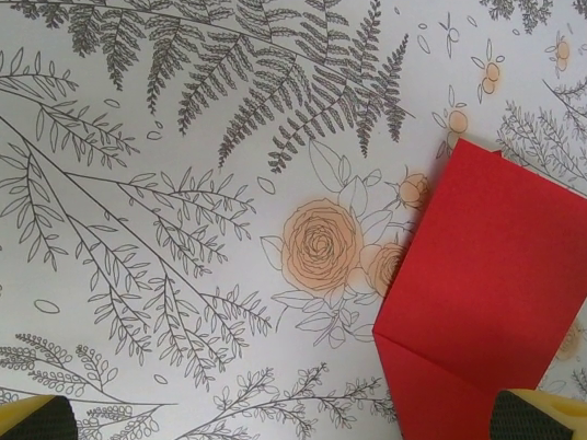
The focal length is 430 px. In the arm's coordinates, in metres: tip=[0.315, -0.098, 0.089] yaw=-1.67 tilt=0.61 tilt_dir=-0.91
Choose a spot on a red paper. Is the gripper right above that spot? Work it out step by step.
Red paper: at (508, 252)
Spot straight below the gripper: (189, 340)
Offset right in the image: about 0.148 m
Offset up in the image: about 0.029 m
Image right, in the arm's axes = (cos(yaw), sin(yaw)) = (cos(-1.67), sin(-1.67)) = (-0.099, -0.995)
Image up, in the arm's axes = (-sin(yaw), cos(yaw)) = (0.995, -0.099)
Move = offset right * image right + offset up * image up = 0.148 * (-0.099, -0.995) + 0.029 * (0.995, -0.099) = (0.014, -0.150) m
Target = tip + move = (0.315, -0.098) + (0.014, -0.150) = (0.329, -0.248) m
Distance to move = sqrt(0.014^2 + (-0.150)^2) = 0.151 m
Lined up (within 0.02 m)? 0.151 >= 0.02, so no
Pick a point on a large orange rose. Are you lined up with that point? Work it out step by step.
Large orange rose: at (324, 241)
Spot straight below the gripper: (189, 340)
Offset right in the image: about 0.060 m
Offset up in the image: about 0.036 m
Image right, in the arm's axes = (cos(yaw), sin(yaw)) = (cos(-1.67), sin(-1.67)) = (-0.099, -0.995)
Image up, in the arm's axes = (-sin(yaw), cos(yaw)) = (0.995, -0.099)
Move = offset right * image right + offset up * image up = 0.060 * (-0.099, -0.995) + 0.036 * (0.995, -0.099) = (0.030, -0.063) m
Target = tip + move = (0.315, -0.098) + (0.030, -0.063) = (0.345, -0.161) m
Distance to move = sqrt(0.030^2 + (-0.063)^2) = 0.070 m
Lined up (within 0.02 m)? 0.070 >= 0.02, so no
